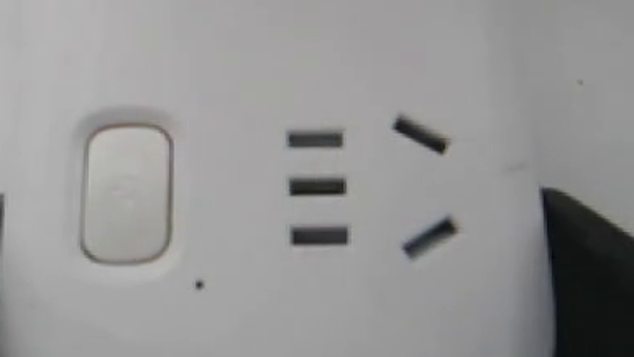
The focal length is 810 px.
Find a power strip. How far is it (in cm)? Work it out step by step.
Position in the image: (273, 254)
Endpoints: (23, 88), (511, 88)
Apparent size = 511 - 23 = 488 px
Real size ≈ 6.4 cm
Depth = focal length × real size / apparent size = 810 × 6.4 / 488 = 10.6 cm
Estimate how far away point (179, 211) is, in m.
0.10
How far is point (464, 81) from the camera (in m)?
0.11
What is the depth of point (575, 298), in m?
0.10
